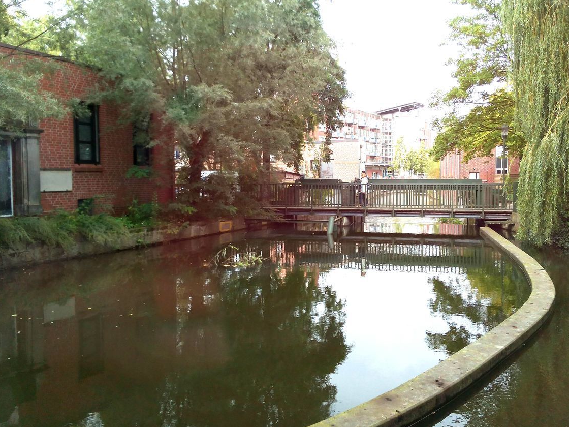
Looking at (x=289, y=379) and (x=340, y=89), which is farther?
(x=340, y=89)

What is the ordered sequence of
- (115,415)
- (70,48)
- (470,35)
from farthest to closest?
1. (470,35)
2. (70,48)
3. (115,415)

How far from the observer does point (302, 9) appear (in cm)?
1899

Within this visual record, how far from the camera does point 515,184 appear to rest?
16.1 metres

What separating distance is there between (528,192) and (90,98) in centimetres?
1082

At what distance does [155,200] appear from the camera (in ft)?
48.3

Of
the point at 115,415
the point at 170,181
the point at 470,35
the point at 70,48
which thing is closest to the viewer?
the point at 115,415

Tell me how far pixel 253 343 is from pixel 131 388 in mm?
1504

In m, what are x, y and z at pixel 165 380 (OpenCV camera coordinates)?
(-1.07, 1.50, 4.48)

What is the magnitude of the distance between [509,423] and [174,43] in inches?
475

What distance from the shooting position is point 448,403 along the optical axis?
3984mm

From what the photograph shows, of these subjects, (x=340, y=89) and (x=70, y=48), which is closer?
(x=70, y=48)

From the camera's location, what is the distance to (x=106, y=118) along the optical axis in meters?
14.3

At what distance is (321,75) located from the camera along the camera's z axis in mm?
15288

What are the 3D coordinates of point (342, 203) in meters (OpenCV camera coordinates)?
(2.17, -0.39, 18.63)

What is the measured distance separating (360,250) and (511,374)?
8704 mm

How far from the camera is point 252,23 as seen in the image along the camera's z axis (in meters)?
13.1

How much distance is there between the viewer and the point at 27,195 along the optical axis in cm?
1189

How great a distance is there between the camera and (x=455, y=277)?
9385 mm

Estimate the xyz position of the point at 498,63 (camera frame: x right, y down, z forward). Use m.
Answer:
(8.06, -5.63, 18.44)

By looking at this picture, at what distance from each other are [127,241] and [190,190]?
314 cm

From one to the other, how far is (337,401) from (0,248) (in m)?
8.26
